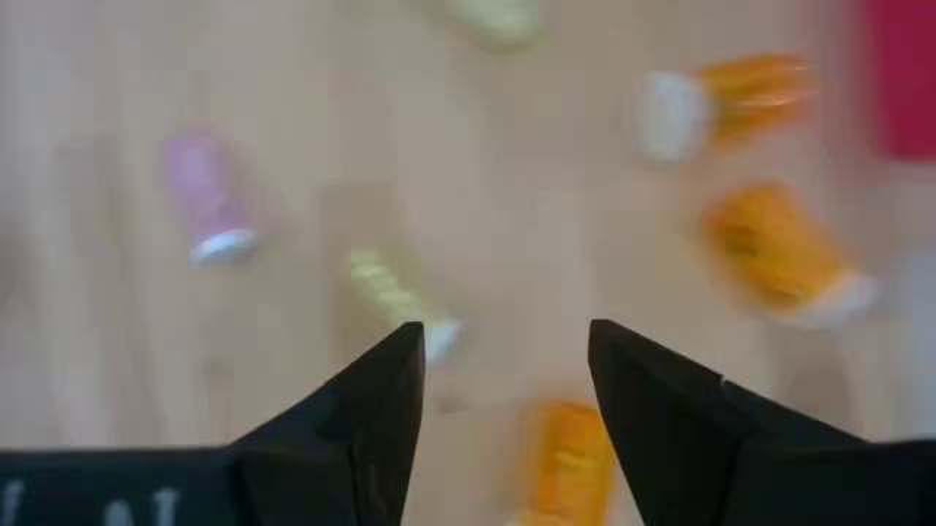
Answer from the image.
Sideways adjustment for the yellow bottle (inches)? Use signs: + is left.

1.9

Approach-axis distance from fingertips to the yellow bottle, please. (Unit: inches)

5.4

